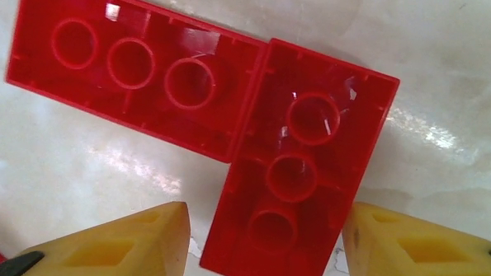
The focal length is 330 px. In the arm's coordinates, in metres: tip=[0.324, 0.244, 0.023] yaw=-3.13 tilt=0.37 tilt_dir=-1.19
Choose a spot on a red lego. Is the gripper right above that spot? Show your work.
Red lego: pixel (314, 120)
Going straight down, the gripper lands at: (266, 218)
Offset right in the image: about 0.013 m
Offset up in the image: about 0.030 m
Image right, in the arm's axes = (cos(yaw), sin(yaw)) = (cos(-3.13), sin(-3.13)) = (-1.000, -0.012)
Image up, in the arm's axes = (-sin(yaw), cos(yaw)) = (0.012, -1.000)
Move = offset right * image right + offset up * image up = 0.013 * (-1.000, -0.012) + 0.030 * (0.012, -1.000) = (-0.013, -0.030) m
Target = tip + move = (0.324, 0.244) + (-0.013, -0.030) = (0.311, 0.214) m
Length of the move = sqrt((-0.013)^2 + (-0.030)^2) = 0.033 m
Lined up (within 0.02 m)? 0.033 >= 0.02, so no
